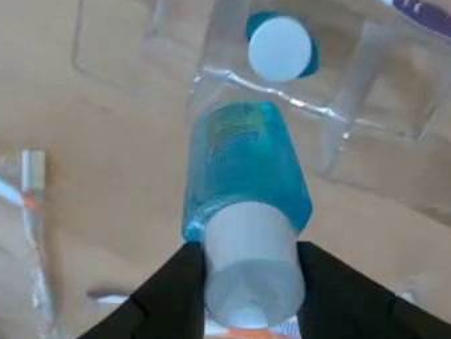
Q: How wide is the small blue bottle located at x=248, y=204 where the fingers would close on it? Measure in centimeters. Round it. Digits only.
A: 3
